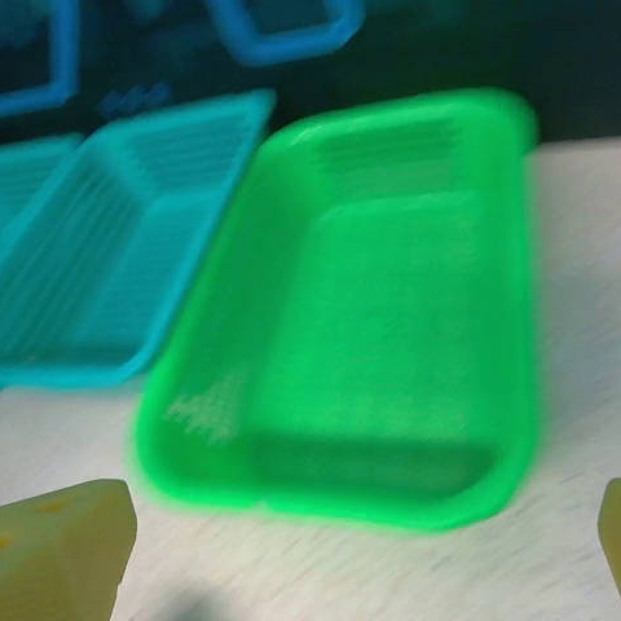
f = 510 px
Out of the teal basket seen at (69, 307) and the bright green plastic basket seen at (346, 374), which one is the farther away? I'd go with the teal basket.
What does the bright green plastic basket seen at (346, 374) measure across? Best guess: 253 mm.
